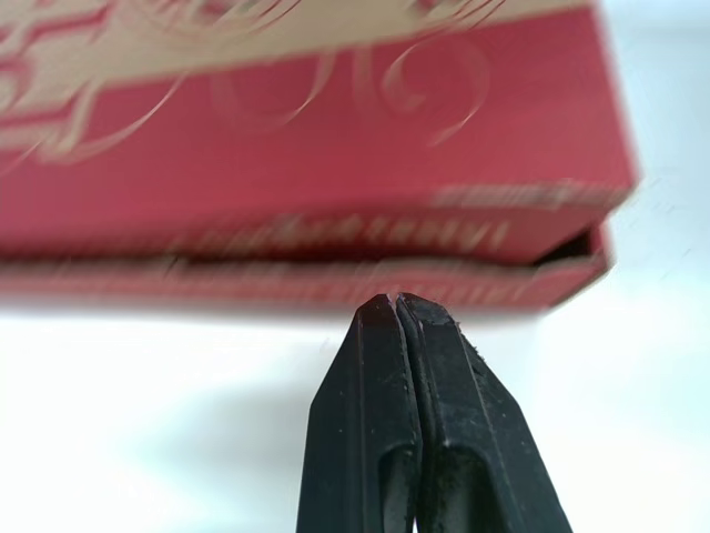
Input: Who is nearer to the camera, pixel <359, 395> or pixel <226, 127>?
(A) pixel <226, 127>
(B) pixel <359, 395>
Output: B
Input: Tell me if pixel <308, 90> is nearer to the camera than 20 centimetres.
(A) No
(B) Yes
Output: B
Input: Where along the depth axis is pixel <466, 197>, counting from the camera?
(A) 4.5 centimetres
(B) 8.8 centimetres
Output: B
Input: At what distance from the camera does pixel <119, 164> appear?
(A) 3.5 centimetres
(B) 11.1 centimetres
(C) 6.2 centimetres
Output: B
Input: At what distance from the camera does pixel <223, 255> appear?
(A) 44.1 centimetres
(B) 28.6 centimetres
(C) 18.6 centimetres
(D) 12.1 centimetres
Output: D
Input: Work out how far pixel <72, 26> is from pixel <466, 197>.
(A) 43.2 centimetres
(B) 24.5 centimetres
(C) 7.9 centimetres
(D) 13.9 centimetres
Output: D
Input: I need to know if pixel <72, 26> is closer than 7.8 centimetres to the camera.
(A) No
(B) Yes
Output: A
